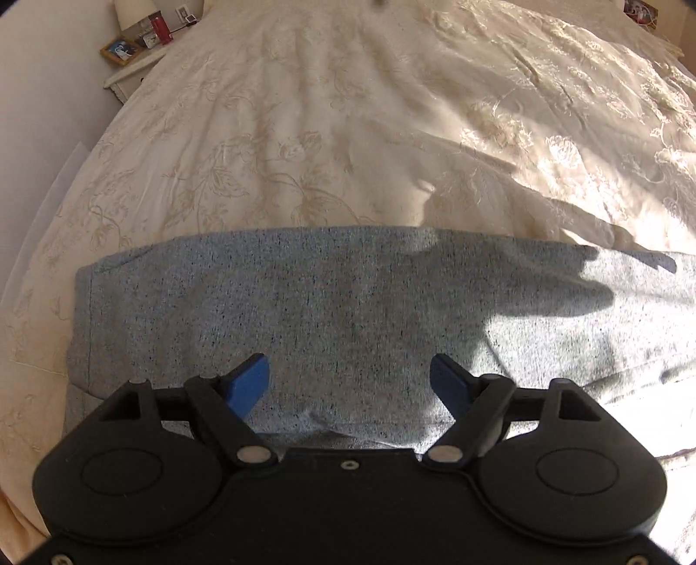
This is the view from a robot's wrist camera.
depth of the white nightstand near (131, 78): 106.7 cm.
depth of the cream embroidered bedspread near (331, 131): 39.5 cm.
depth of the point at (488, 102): 38.3 cm.
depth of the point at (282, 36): 59.5 cm.
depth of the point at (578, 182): 30.8 cm.
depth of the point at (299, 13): 66.0 cm.
